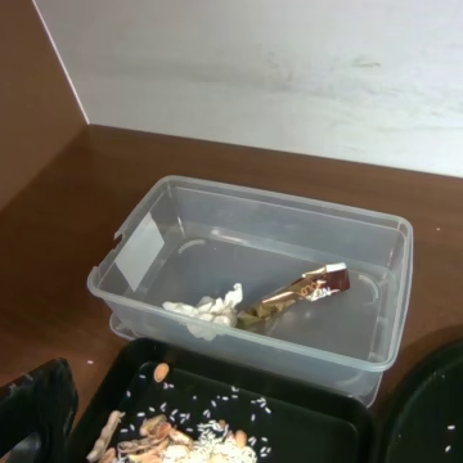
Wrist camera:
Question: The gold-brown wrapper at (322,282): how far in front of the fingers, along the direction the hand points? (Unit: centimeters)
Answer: 35.2 centimeters

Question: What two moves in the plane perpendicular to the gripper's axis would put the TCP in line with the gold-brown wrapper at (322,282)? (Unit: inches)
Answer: Right 1.9 inches / down 7.9 inches

